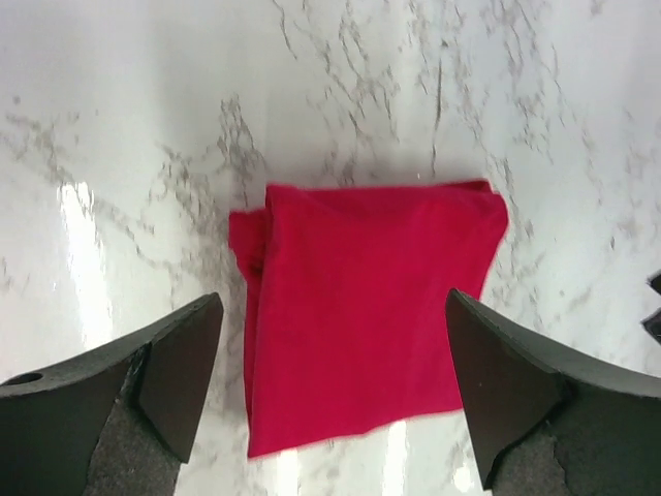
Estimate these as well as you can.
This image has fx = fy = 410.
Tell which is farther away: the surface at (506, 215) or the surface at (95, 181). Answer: The farther one is the surface at (506, 215).
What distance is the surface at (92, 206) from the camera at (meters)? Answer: It's about 0.235 m away.
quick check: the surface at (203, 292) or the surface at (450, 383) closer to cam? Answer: The surface at (203, 292) is closer.
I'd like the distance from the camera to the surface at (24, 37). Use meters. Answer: The camera is 0.204 m from the surface at (24, 37).
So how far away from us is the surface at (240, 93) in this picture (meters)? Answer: That's 0.249 m.
